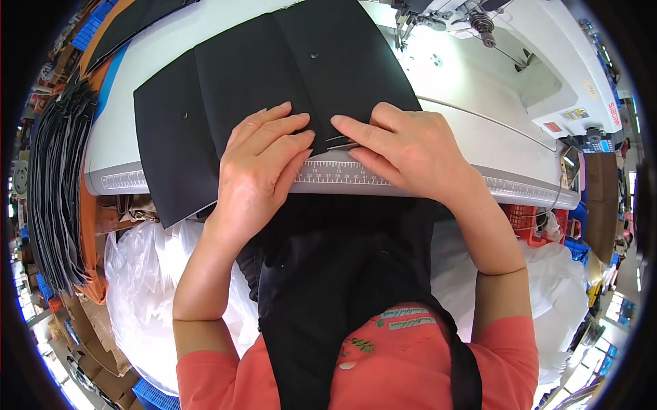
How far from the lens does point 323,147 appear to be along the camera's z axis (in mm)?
211

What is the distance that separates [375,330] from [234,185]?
21.7 centimetres

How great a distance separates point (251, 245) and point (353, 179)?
312 millimetres

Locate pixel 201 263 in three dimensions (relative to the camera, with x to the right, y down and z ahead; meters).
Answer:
(-0.146, 0.058, 0.202)

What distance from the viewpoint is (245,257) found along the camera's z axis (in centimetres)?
45.2

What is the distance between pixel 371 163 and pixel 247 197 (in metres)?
0.117

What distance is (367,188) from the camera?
0.816ft

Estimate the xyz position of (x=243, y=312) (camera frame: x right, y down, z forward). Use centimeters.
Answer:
(-21.2, 24.8, 44.5)

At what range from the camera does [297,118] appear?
18.6cm

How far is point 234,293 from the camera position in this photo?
45.5 cm

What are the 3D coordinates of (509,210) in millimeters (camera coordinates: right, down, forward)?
(607, -5, 515)

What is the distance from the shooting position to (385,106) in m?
0.164

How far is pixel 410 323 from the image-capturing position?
0.212 m

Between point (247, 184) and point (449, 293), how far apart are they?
1.650 ft

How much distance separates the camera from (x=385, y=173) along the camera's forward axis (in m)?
0.192

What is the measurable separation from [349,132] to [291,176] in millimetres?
68

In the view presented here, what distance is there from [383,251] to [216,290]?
28.6 cm

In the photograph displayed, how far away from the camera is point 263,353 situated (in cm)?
18.1
